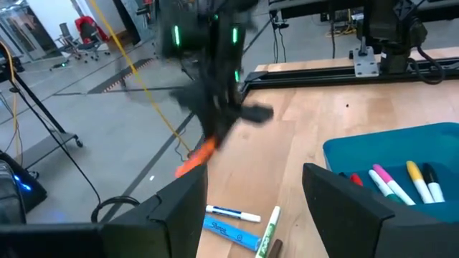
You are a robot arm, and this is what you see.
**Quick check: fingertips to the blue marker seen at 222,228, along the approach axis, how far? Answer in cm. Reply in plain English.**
Along where the gripper points, the separation between its tips and the blue marker seen at 222,228 is 17 centimetres.

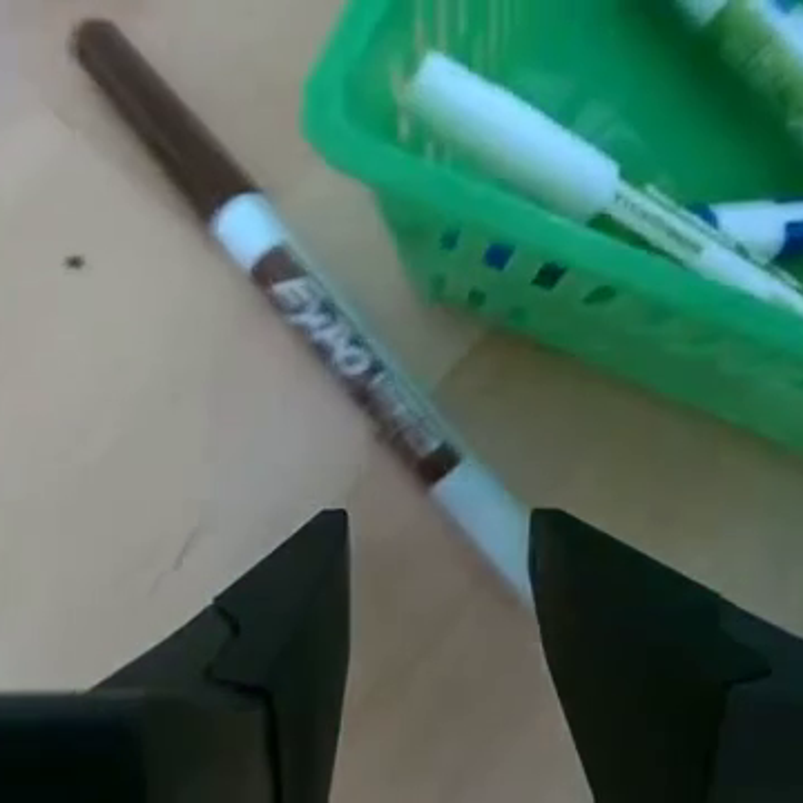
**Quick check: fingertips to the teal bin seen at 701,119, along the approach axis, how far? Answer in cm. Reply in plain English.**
Along where the gripper points, the separation between its tips and the teal bin seen at 701,119 is 6 centimetres.

